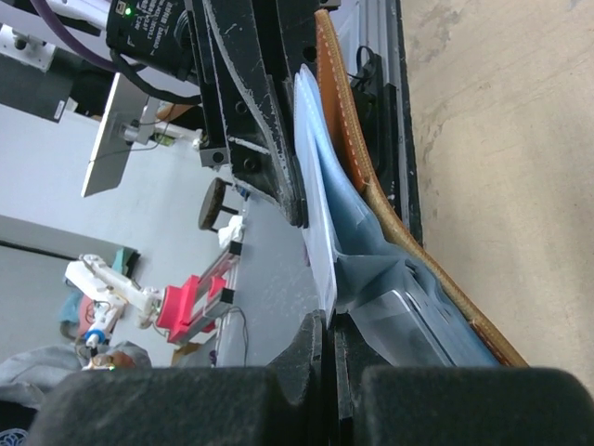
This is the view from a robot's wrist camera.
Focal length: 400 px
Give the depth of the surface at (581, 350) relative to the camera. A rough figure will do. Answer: 20 cm
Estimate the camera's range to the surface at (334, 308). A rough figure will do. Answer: 13 cm
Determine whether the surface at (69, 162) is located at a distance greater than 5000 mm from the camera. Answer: nope
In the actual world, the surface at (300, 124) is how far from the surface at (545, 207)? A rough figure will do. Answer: 18 cm
